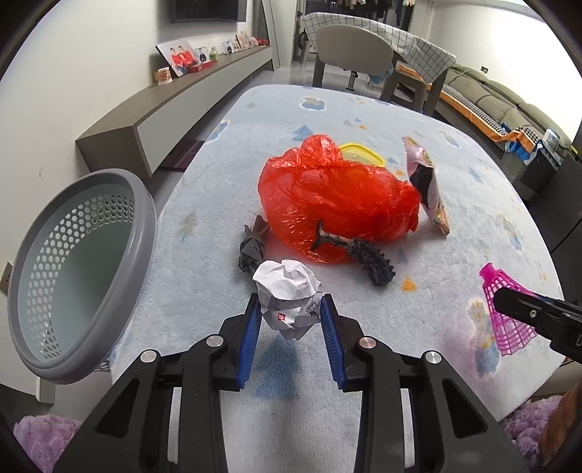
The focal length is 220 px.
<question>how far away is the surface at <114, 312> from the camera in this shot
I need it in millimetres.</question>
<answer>roughly 120 millimetres</answer>
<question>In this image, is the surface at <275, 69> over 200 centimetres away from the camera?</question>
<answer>yes</answer>
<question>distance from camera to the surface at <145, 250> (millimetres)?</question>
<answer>roughly 158 millimetres</answer>
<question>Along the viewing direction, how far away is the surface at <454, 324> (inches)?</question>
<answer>roughly 6.0 inches</answer>
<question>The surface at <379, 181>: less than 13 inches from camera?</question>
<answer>yes</answer>
